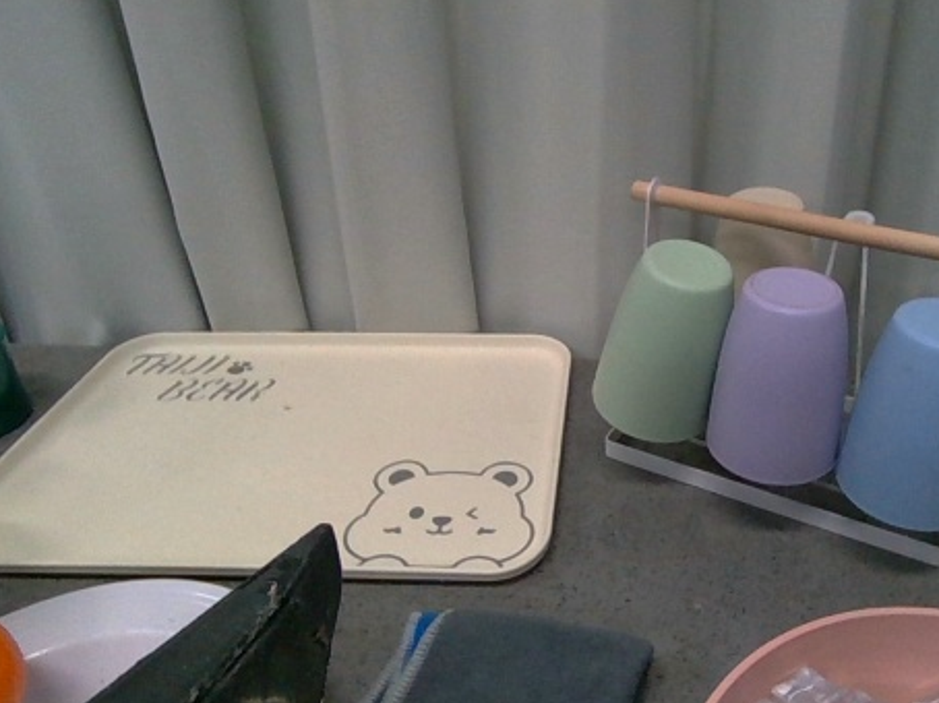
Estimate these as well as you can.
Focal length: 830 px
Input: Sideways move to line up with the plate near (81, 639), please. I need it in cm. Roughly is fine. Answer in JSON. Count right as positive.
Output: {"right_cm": -27}
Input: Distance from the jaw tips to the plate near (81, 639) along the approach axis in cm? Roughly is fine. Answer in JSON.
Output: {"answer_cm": 21}
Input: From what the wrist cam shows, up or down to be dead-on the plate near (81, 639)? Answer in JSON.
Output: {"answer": "down"}
